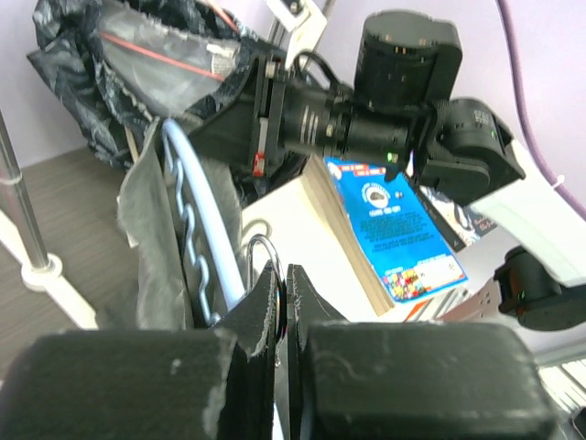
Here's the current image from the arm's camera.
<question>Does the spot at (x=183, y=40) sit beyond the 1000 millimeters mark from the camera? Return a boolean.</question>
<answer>False</answer>
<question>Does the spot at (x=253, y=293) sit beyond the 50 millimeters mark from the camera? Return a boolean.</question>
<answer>True</answer>
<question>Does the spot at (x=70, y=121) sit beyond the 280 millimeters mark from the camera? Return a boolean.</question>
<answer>True</answer>
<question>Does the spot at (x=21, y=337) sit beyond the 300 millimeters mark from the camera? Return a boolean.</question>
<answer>True</answer>
